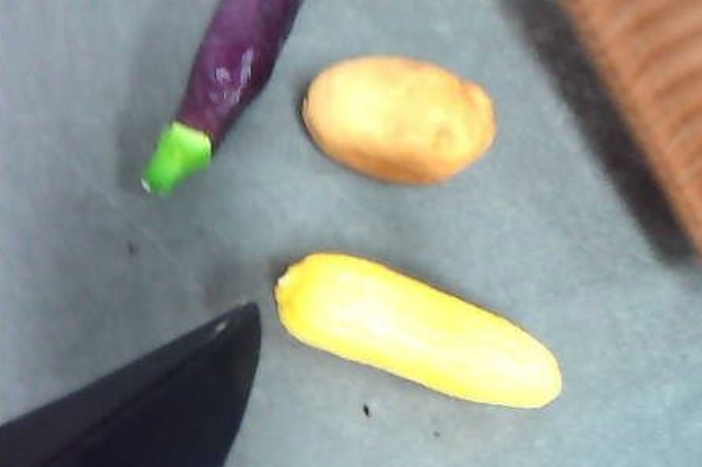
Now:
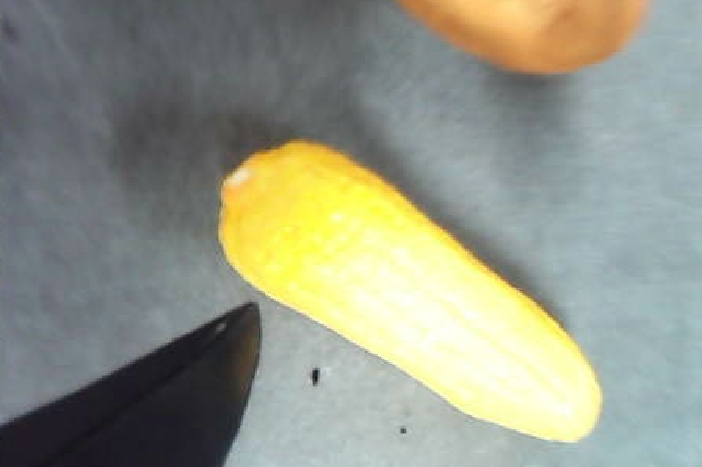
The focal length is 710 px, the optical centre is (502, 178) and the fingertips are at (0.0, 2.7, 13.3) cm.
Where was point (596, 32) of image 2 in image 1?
[466, 139]
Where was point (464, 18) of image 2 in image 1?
[386, 153]
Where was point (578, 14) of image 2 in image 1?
[450, 131]
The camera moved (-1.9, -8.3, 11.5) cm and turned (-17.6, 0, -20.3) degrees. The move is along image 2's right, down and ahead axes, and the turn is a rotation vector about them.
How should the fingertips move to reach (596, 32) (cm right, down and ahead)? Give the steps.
Same point in image 1: (466, 139)
Lens distortion: small
Corrected for the turn = (466, 139) rotated by (17.6, 0, 20.3) degrees = (521, -97)
Parallax in y = -97 − 32 = -129 px
Pixels from centre = -97 − 178 = -275 px
Depth = (focal length × move down − pixels from centre × move ahead) ÷ parallax = (710 × (-8.3) − (-275) × 11.5) ÷ (-129) = (-5893 − (-3162.5)) ÷ (-129) = -2730.5 ÷ (-129) = 21.2 cm
Right of the camera = (x − centre x) × depth ÷ focal length = (596 − 502) × 21.2 ÷ 710 = 2.8 cm
Down from the camera = (y − centre y) × depth ÷ focal length = (32 − 178) × 21.2 ÷ 710 = -4.4 cm
Offset = (right, down, depth) − fingertips = (2.8, -4.4, 21.2) − (0.0, 2.7, 13.3) = (2.8, -7.1, 7.9) cm
Would closing now pinch that exact spot? no
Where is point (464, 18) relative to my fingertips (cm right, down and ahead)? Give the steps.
Same point in image 1: (386, 153)
Lens distortion: small
Corrected for the turn = (386, 153) rotated by (17.6, 0, 20.3) degrees = (435, -113)
Parallax in y = -113 − 18 = -131 px
Pixels from centre = -113 − 178 = -291 px
Depth = (focal length × move down − pixels from centre × move ahead) ÷ parallax = (710 × (-8.3) − (-291) × 11.5) ÷ (-131) = (-5893 − (-3346.5)) ÷ (-131) = -2546.5 ÷ (-131) = 19.4 cm
Right of the camera = (x − centre x) × depth ÷ focal length = (464 − 502) × 19.4 ÷ 710 = -1.0 cm
Down from the camera = (y − centre y) × depth ÷ focal length = (18 − 178) × 19.4 ÷ 710 = -4.4 cm
Offset = (right, down, depth) − fingertips = (-1.0, -4.4, 19.4) − (0.0, 2.7, 13.3) = (-1.0, -7.1, 6.1) cm
Would closing now pinch that exact spot? no
